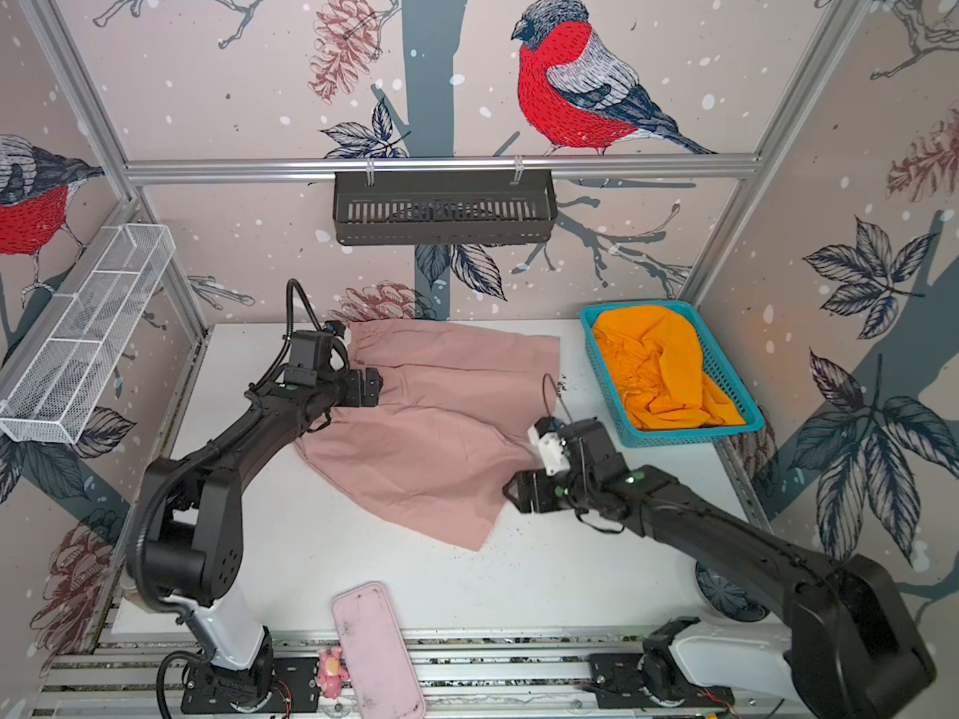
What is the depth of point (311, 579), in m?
0.871
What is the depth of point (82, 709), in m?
0.737
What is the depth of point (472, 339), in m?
1.178
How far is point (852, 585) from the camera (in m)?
0.455
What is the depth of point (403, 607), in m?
0.818
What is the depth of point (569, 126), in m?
0.920
